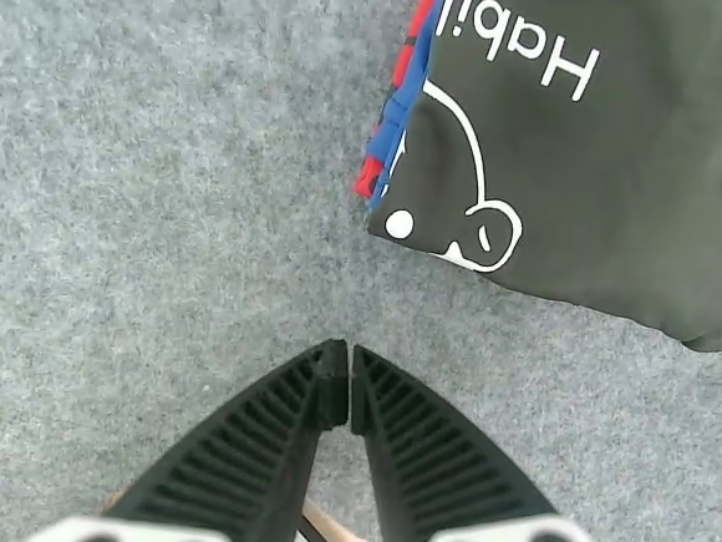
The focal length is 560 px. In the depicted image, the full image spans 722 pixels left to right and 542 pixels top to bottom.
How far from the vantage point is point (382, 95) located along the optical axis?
249 mm

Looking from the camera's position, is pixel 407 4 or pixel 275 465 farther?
pixel 407 4

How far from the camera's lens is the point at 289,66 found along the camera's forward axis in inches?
9.62

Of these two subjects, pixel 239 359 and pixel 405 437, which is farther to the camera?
pixel 239 359

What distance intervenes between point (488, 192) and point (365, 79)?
8.3cm

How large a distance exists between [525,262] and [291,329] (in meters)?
0.110

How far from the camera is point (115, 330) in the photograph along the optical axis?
25.4 cm

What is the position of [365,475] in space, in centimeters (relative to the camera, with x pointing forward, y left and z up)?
(27.4, -0.2, -9.9)

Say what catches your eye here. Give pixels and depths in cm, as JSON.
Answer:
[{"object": "dark shirt", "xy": [598, 153], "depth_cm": 20.4}, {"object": "red shirt", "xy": [370, 172], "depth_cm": 24.0}, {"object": "blue shirt", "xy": [398, 106], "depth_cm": 22.4}]

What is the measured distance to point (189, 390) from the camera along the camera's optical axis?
10.25 inches

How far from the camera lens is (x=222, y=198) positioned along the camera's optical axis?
0.820 feet

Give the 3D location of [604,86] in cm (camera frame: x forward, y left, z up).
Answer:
(19.9, -8.8, 6.7)

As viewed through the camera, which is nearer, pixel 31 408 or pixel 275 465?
pixel 275 465

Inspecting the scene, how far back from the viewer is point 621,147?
203mm

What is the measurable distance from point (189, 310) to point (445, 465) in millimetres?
186

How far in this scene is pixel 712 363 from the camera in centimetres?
28.0

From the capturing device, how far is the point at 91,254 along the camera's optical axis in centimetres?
24.9

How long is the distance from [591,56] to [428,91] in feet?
0.198
